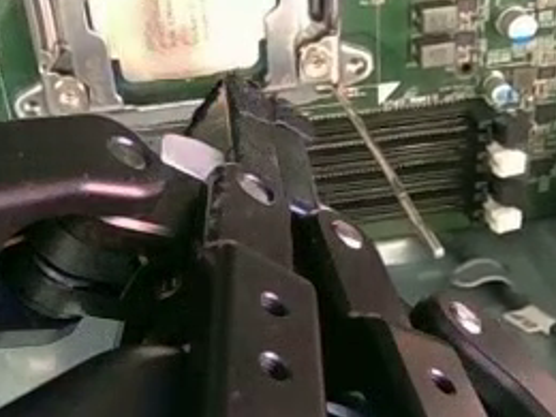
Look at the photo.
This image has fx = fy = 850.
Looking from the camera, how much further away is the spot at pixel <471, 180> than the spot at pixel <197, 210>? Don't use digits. Fifteen centimetres
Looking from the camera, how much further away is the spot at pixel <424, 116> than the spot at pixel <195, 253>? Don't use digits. Fifteen centimetres
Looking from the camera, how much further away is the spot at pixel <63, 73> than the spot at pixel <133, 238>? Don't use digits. Twelve centimetres
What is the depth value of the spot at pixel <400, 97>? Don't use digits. Twenty-five centimetres
